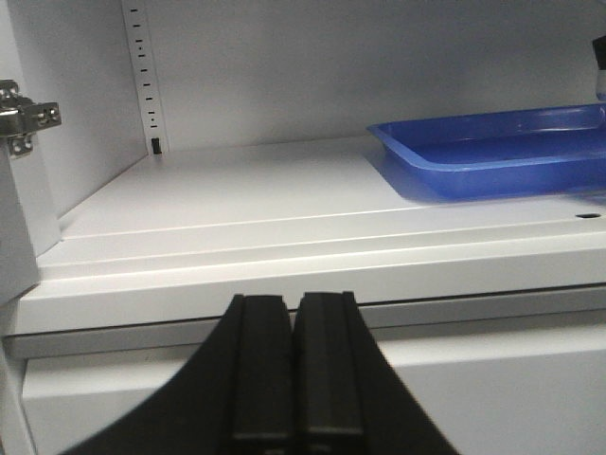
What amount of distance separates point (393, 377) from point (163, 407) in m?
0.04

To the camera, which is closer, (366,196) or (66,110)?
(366,196)

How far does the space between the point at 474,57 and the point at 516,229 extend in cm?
45.6

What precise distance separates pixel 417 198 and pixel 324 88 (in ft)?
1.14

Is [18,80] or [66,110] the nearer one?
[18,80]

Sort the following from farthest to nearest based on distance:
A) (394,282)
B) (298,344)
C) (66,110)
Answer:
(66,110) > (394,282) > (298,344)

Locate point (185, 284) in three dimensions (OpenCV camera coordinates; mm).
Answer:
(-64, 47, 280)

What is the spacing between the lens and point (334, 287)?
0.925 feet

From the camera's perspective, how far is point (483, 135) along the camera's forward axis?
580 millimetres

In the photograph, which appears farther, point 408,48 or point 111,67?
point 408,48

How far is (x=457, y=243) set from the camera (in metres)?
0.30

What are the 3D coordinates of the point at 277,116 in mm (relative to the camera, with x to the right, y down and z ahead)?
(-22, -133, 687)

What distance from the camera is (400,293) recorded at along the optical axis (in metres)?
0.28

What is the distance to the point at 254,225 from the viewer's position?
1.162ft

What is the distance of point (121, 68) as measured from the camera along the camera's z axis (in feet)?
2.00

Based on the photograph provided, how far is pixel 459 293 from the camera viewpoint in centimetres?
28.6

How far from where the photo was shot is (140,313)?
284mm

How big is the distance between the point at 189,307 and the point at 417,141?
388 millimetres

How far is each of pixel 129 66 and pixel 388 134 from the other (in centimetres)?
36.2

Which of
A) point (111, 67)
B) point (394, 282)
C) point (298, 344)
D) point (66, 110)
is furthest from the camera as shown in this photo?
point (111, 67)

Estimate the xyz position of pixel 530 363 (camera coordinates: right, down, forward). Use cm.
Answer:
(15.0, 9.9, 29.8)

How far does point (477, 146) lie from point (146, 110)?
448 millimetres

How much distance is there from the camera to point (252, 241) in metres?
0.32
